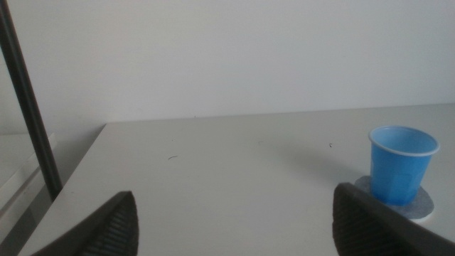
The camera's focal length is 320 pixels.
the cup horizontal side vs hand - right
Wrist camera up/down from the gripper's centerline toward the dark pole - up
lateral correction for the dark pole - left 250 mm
